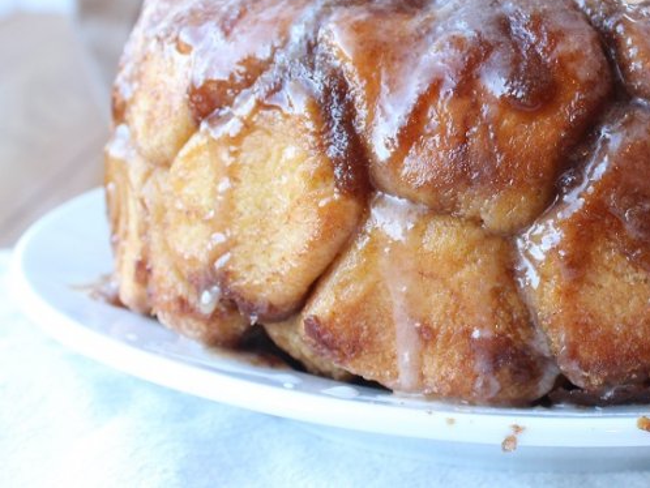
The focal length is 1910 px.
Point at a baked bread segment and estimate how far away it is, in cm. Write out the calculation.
Pixel: (471, 94)
Edge pixels: (320, 42), (591, 120)
Size in the image = √((591 - 320)² + (120 - 42)²) = 282 px
Real size ≈ 5.3 cm
Distance = focal length × real size / size in the image = 1910 × 5.3 / 282 = 35.9 cm
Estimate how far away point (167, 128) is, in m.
0.394
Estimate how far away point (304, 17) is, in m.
0.378
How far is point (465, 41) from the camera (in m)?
0.358
